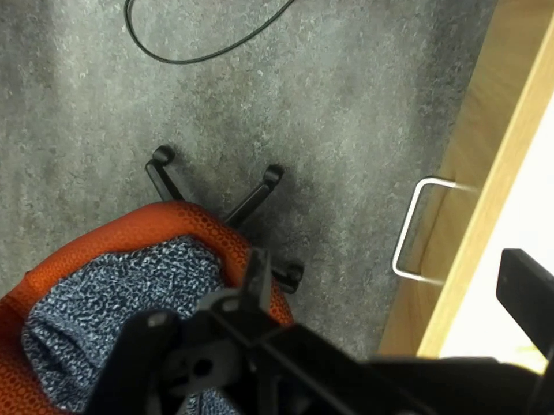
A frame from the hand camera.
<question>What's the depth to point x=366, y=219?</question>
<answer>125 cm</answer>
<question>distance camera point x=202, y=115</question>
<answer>126 cm</answer>
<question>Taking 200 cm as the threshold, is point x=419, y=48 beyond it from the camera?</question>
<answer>no</answer>
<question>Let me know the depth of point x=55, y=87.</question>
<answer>136 cm</answer>
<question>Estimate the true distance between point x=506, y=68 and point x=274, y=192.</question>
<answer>102 cm</answer>
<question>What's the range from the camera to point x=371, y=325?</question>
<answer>140 cm</answer>
